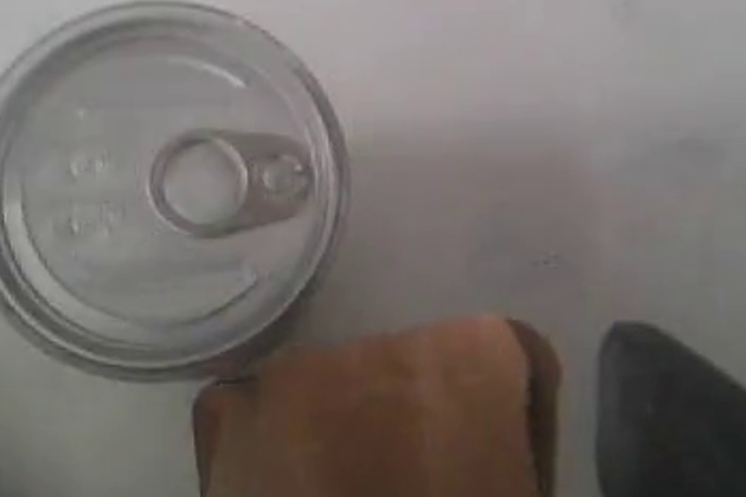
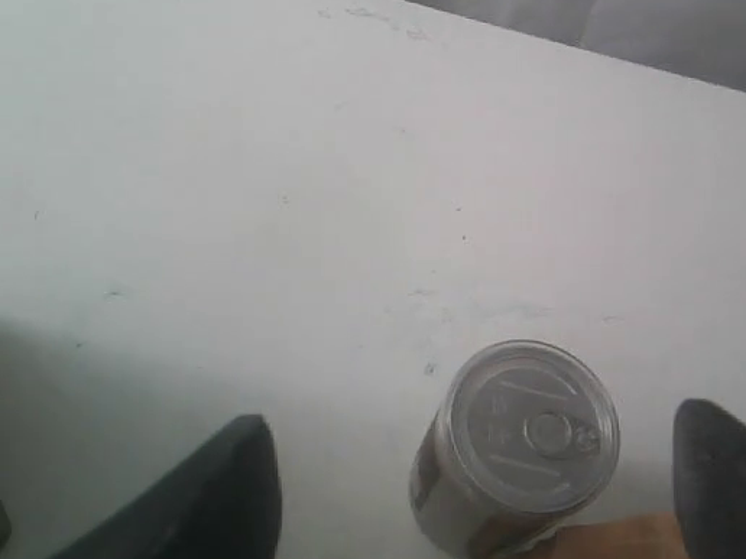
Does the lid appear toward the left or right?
right
